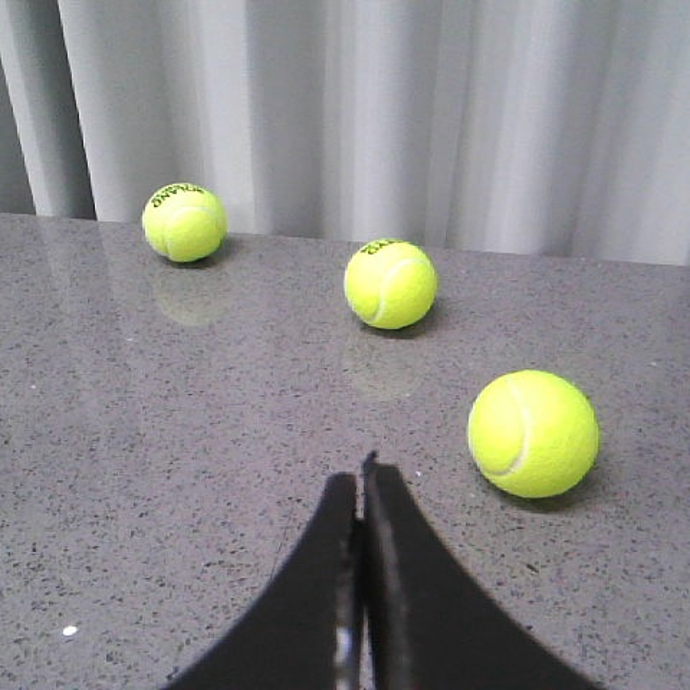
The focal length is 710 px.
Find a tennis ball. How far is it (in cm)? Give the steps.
Position in the image: (534, 430)
Opposite edges: (467, 434), (598, 434)
Span in pixels = 598 - 467 = 131 px
Physical span ≈ 6.6 cm
Distance from the camera = focal length × physical span / span in pixels = 710 × 6.6 / 131 = 35.8 cm
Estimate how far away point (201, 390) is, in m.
0.461
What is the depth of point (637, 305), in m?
0.567
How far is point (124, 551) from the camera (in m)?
0.349
